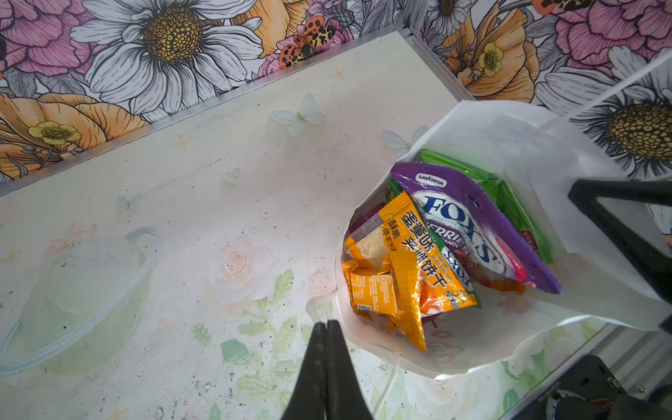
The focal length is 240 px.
Q1. Does the left side of the frame lie nearer to the purple pouch at (460, 212) than the right side does?
A1. No

Q2. If the robot kept only the right half of the image, would the purple pouch at (460, 212) still be visible?
A2. Yes

